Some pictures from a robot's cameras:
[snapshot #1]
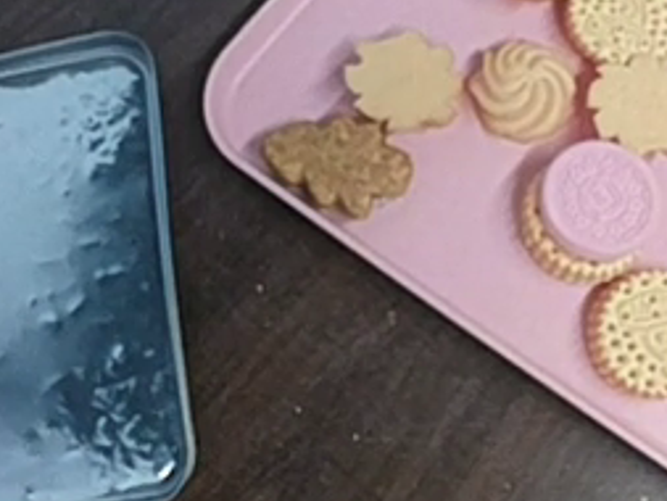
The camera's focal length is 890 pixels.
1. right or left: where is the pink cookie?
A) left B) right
B) right
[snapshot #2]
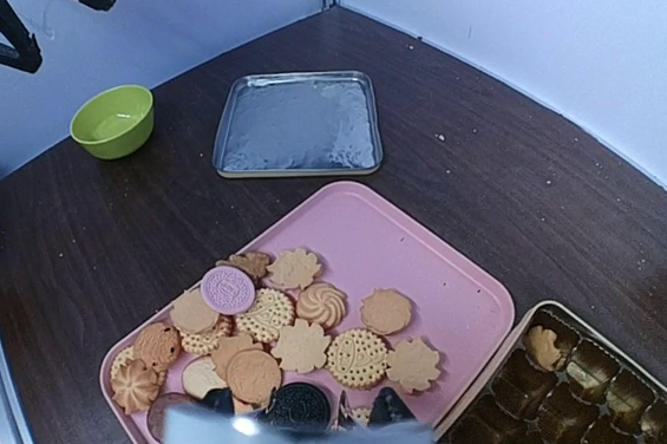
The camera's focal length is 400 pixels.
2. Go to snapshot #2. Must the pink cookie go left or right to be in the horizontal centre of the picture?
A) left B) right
B) right
